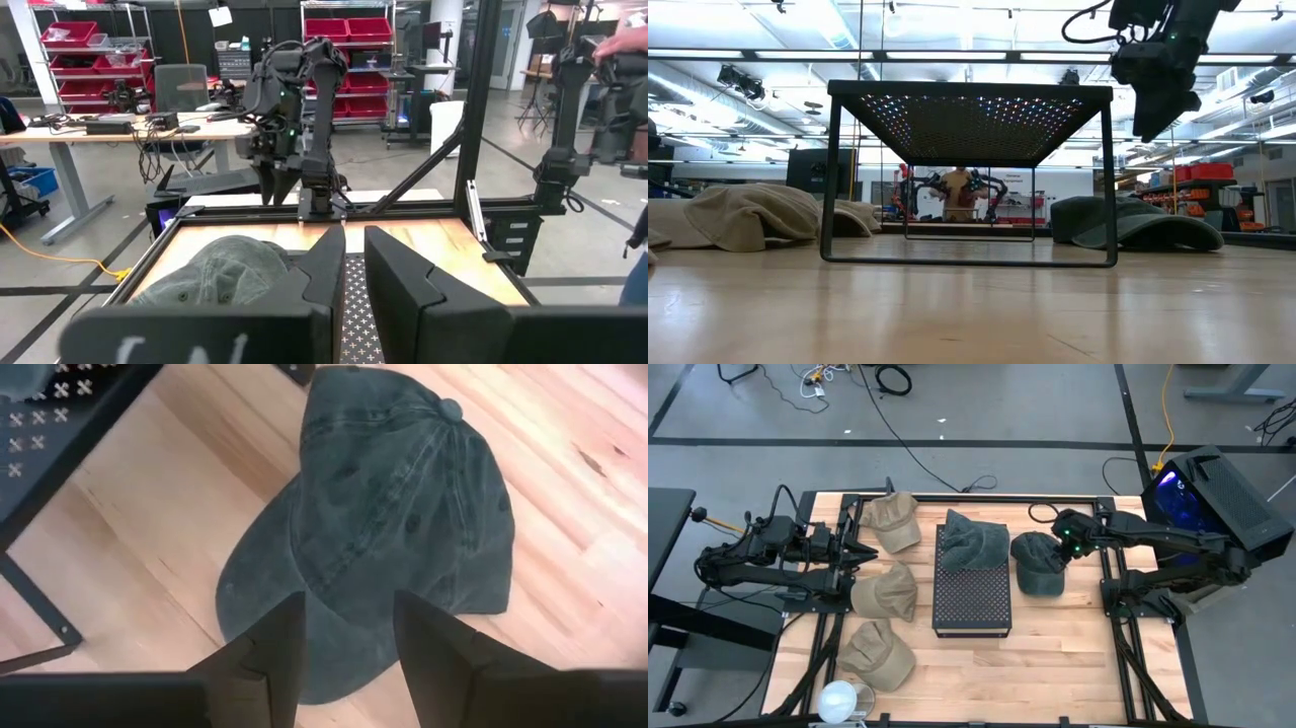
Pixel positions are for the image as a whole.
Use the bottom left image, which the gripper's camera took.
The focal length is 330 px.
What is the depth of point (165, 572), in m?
0.279
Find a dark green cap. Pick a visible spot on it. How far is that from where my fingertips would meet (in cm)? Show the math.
Where the fingertips would meet: at (353, 604), depth ≈ 10.9 cm
Dark green cap: at (406, 516), depth ≈ 19.1 cm
Forward = object depth - fingertip depth = 19.1 - 10.9 = 8.2 cm
Right of the fingertips ≈ 3.9 cm
Down from the fingertips ≈ -3.7 cm
Distance = sqrt(forward^2 + right^2 + down^2) = sqrt(8.2^2 + 3.9^2 + (-3.7)^2) = 9.8 cm
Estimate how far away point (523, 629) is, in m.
0.241
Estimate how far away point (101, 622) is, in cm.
28.5
